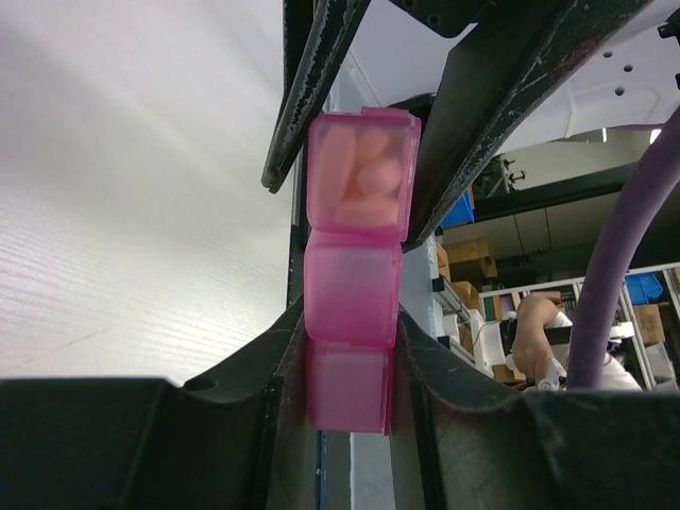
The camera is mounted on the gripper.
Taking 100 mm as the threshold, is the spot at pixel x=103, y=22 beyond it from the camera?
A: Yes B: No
A
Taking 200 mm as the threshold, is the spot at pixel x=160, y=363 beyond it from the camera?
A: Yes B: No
A
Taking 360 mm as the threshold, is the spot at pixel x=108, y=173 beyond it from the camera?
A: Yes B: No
B
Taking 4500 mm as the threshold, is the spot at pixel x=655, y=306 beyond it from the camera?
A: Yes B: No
B
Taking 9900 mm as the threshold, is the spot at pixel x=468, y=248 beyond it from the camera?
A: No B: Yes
A
